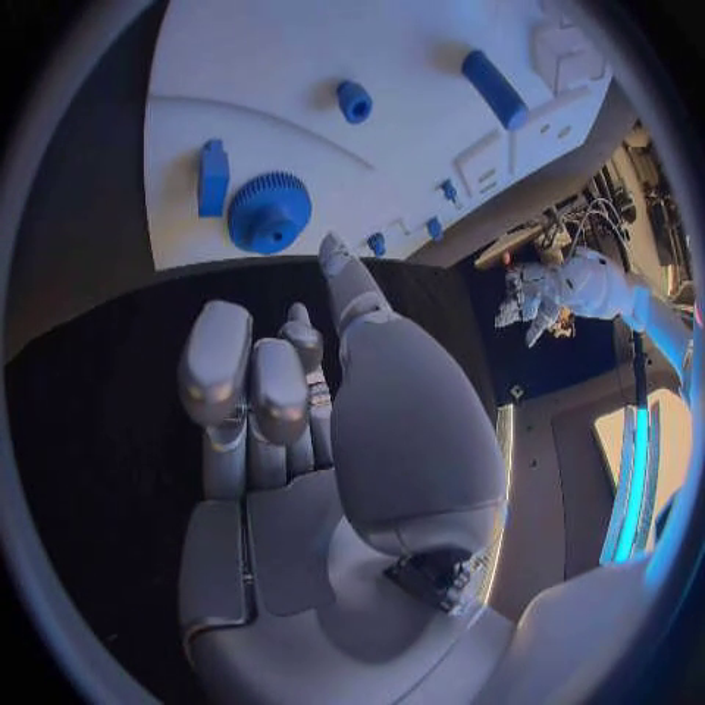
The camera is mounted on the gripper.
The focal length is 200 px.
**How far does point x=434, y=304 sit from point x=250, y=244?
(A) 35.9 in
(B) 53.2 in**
B

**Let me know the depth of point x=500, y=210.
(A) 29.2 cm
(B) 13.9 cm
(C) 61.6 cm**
A

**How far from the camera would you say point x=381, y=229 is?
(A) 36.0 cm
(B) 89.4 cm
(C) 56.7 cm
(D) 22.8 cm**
D

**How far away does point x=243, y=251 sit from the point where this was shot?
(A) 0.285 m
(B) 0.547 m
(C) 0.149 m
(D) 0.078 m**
C

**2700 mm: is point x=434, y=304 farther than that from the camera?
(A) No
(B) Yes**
A

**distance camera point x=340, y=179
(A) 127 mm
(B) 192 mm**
A

